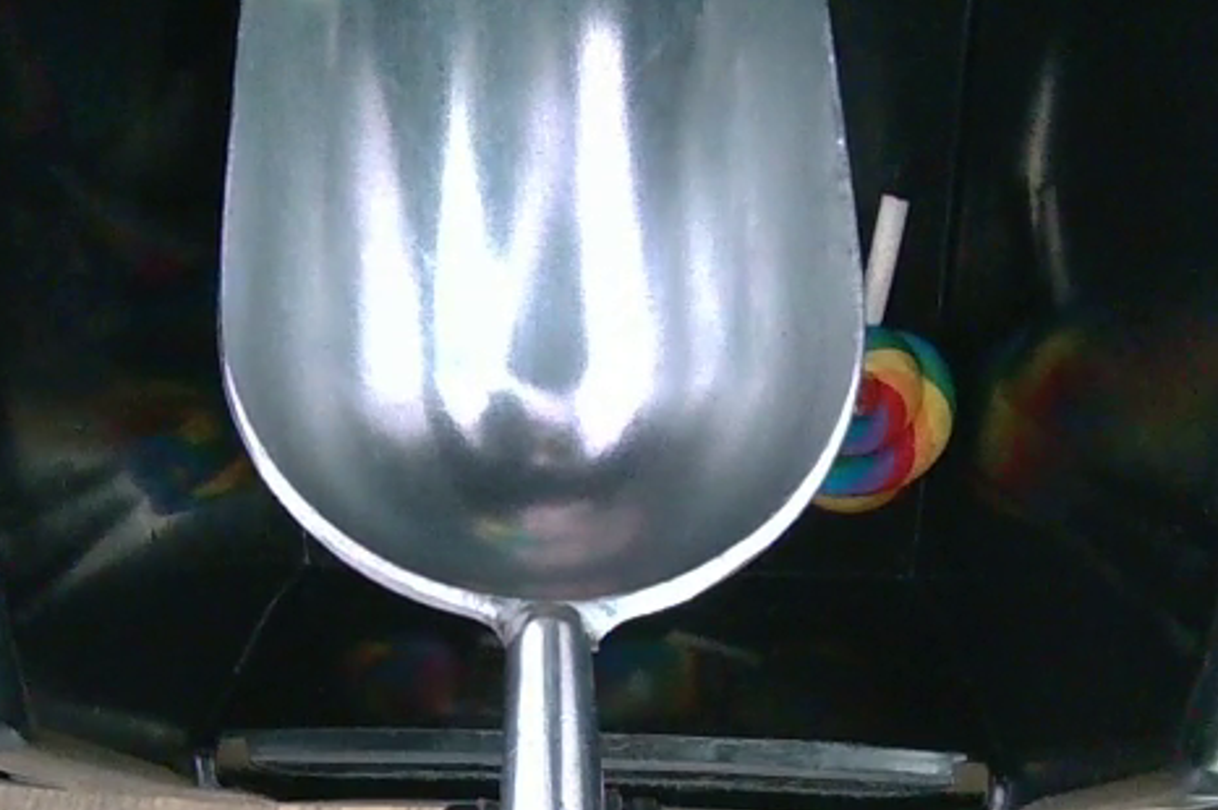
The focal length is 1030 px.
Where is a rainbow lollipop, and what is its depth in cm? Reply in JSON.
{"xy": [900, 414], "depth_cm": 13.9}
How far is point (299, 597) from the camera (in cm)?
16.0
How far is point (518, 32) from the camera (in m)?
0.111
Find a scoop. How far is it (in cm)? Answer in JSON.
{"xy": [542, 296], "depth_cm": 10.7}
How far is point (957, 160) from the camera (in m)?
0.141
